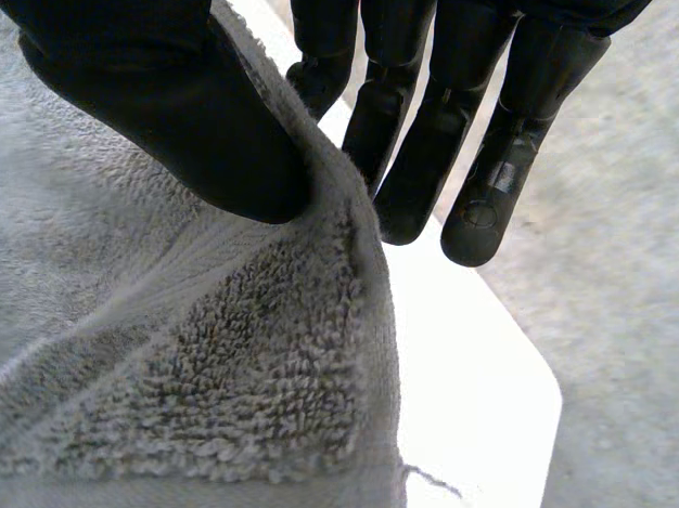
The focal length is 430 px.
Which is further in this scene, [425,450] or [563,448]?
[563,448]

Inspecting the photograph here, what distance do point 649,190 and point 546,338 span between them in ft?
0.82

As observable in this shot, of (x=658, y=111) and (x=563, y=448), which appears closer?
(x=658, y=111)

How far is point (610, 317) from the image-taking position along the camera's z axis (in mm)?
591

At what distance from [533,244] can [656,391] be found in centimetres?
25.9

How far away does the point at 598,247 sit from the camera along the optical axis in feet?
1.87

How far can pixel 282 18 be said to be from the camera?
0.72 metres

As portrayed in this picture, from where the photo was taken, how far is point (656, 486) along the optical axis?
24.72 inches

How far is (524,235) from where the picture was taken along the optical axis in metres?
0.62

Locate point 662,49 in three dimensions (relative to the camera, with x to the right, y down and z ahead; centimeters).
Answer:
(36.0, -22.9, 47.6)

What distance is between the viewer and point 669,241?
52.6cm

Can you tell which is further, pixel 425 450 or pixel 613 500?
pixel 613 500

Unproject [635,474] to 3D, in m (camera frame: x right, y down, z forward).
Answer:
(0.443, 0.332, 0.640)

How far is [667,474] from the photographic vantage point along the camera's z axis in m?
0.61

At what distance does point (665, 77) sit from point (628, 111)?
0.04 m

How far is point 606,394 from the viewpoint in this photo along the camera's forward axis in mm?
625

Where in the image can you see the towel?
(209, 376)

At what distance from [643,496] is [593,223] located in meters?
0.43
